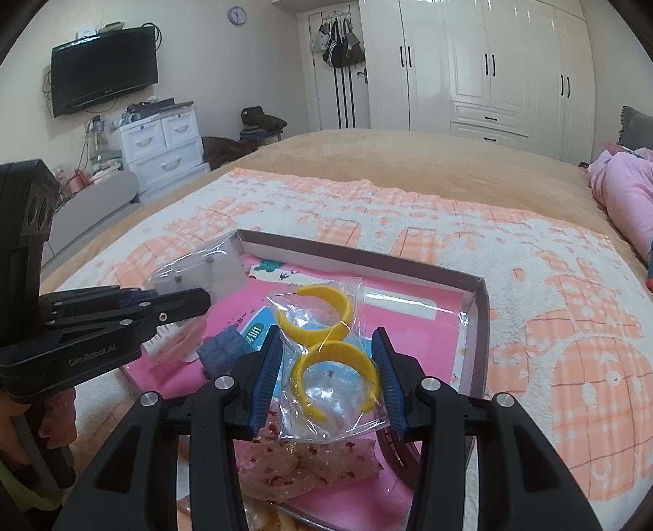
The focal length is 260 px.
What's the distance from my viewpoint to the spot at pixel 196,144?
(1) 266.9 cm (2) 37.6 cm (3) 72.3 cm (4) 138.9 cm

(4)

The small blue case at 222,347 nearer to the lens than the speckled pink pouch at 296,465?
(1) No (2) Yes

(1)

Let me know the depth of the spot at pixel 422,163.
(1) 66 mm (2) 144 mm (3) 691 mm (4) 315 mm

(3)

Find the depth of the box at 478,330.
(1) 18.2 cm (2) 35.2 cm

(1)

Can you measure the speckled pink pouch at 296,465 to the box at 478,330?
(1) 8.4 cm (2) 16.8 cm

(2)

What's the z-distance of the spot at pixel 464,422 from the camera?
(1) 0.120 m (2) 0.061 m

(2)

